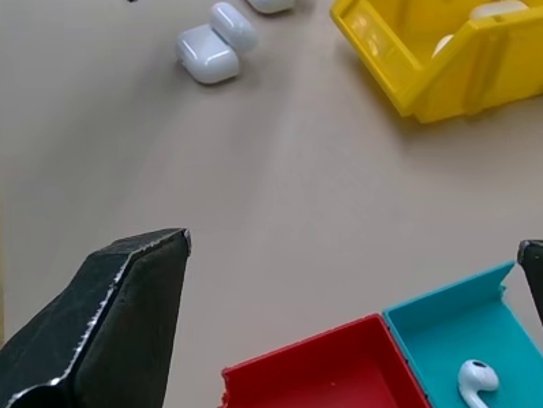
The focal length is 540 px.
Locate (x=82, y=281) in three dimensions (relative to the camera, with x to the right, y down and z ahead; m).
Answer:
(-0.024, 0.010, 0.072)

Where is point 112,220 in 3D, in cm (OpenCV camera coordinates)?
(-8.6, 0.9, 30.3)

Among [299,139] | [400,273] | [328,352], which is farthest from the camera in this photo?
[299,139]

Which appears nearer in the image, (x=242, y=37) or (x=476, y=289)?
(x=476, y=289)

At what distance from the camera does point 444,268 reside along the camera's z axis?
0.903 feet

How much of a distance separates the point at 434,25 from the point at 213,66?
170 millimetres

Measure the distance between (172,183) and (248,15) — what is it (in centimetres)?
18.3

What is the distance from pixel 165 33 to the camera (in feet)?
1.39

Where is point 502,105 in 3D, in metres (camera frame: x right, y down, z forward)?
(0.159, -0.068, 0.358)

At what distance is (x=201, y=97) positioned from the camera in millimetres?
373

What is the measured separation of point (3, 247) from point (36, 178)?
50 millimetres

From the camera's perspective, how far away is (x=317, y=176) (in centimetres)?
32.1

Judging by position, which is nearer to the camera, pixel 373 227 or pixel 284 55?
pixel 373 227

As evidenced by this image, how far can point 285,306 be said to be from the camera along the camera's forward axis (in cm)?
26.4

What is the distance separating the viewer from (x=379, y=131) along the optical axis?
34.5cm

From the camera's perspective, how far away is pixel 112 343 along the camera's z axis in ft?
0.21

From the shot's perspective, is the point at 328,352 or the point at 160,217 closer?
the point at 328,352

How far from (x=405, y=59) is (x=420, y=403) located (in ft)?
0.66

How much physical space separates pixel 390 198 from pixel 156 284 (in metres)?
0.24

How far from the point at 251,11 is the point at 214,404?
0.32 m

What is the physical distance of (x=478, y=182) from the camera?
1.030 feet

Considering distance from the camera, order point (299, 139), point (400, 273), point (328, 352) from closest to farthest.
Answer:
1. point (328, 352)
2. point (400, 273)
3. point (299, 139)

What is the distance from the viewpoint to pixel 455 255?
281 mm
